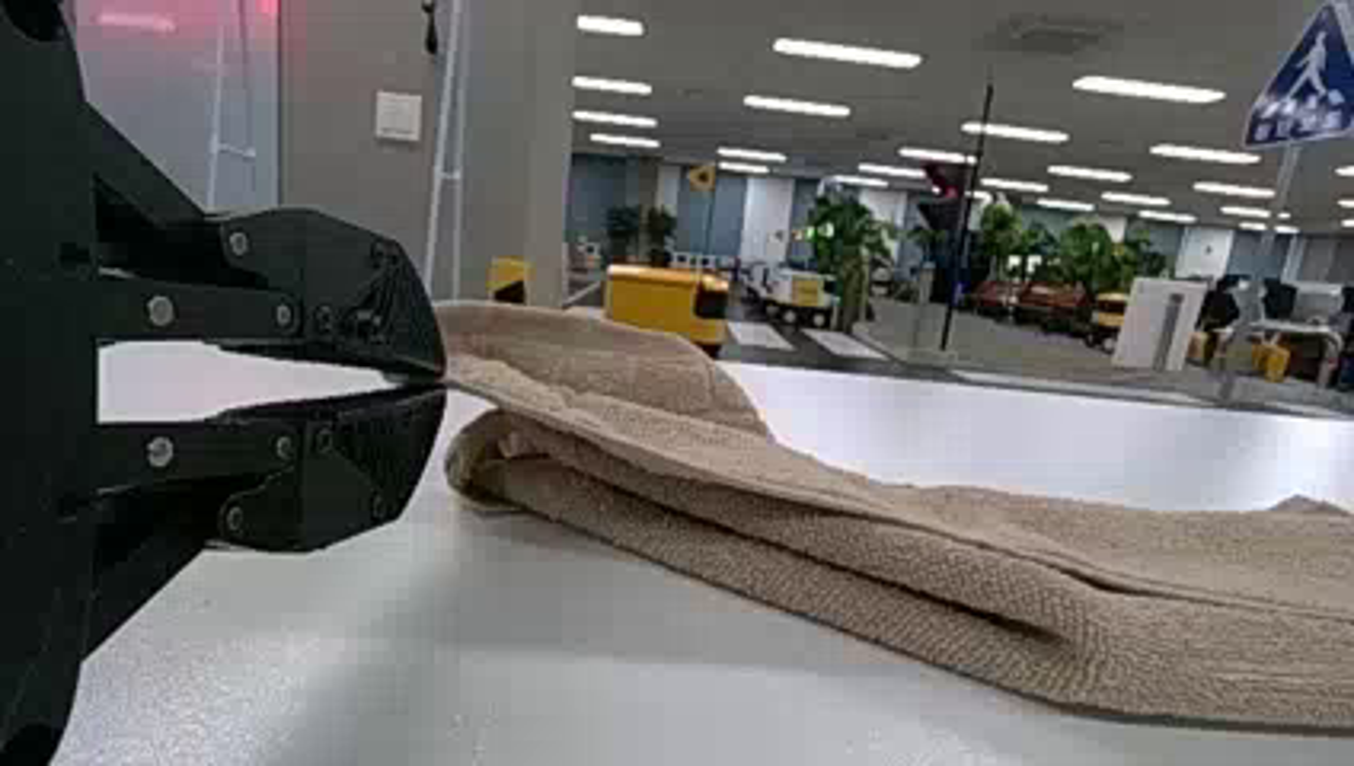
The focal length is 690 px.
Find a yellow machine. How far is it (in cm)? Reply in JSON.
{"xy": [659, 298], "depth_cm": 403.2}
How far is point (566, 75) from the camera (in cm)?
244.7
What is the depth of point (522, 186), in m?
1.970
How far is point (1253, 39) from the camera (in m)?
4.660
